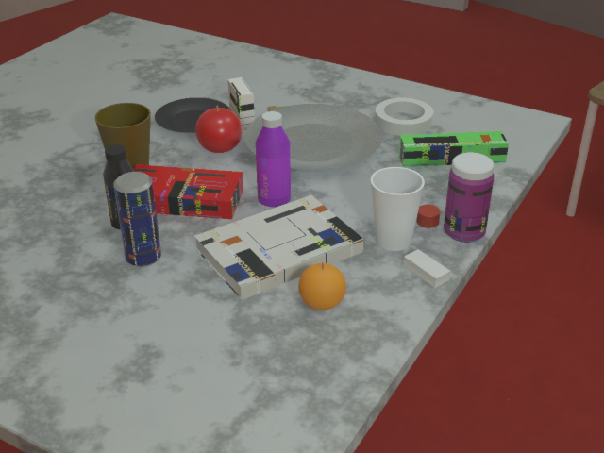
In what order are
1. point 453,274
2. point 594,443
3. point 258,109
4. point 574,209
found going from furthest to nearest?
point 574,209
point 594,443
point 258,109
point 453,274

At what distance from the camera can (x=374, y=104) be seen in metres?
1.643

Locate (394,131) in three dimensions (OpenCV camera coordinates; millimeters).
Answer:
(168, -174, 1538)

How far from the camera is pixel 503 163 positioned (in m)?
1.453

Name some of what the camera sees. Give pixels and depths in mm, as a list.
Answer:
- cylinder (428, 216): 1282 mm
- can (138, 218): 1166 mm

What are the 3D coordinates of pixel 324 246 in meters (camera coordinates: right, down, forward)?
(0.032, 0.029, 1.215)

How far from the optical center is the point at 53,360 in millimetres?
1061

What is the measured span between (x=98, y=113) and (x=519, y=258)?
168.1 cm

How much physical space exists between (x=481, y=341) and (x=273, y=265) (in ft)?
4.396

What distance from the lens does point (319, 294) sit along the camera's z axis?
1.101 meters

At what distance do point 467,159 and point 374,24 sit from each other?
3268 mm

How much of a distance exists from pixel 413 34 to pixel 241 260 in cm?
326.7

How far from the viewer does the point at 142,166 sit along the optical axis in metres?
1.385

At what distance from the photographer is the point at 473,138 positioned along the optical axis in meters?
1.449

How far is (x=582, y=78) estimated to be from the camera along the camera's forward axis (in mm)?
3789

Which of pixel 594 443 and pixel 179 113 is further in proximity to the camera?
pixel 594 443

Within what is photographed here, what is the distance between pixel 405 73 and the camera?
12.626 ft

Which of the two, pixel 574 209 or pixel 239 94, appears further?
pixel 574 209
